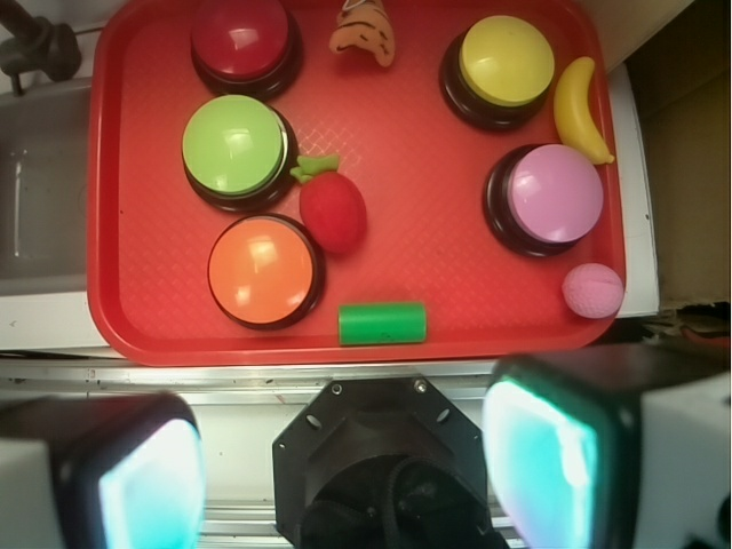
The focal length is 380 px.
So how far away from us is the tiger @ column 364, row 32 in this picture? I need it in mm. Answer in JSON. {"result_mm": 262}
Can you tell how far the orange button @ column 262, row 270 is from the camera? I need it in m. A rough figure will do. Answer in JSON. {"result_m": 0.26}
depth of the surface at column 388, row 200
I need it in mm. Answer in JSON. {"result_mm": 296}
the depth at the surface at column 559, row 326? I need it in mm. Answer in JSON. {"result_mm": 295}
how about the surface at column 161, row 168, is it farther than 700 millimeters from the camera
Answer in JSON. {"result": false}
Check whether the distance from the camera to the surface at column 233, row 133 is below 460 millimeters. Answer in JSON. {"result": true}
